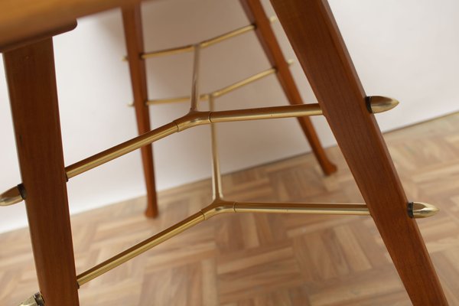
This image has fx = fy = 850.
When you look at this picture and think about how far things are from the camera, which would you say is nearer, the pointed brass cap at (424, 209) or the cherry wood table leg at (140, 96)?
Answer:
the pointed brass cap
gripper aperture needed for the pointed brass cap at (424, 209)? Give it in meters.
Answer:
0.02 meters
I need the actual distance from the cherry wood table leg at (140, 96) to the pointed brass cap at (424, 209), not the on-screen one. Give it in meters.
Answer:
0.78 meters
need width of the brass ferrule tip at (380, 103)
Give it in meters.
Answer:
0.02 meters
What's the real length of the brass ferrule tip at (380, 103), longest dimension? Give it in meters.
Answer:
0.04 meters
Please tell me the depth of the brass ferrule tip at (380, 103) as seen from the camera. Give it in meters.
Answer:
0.99 meters
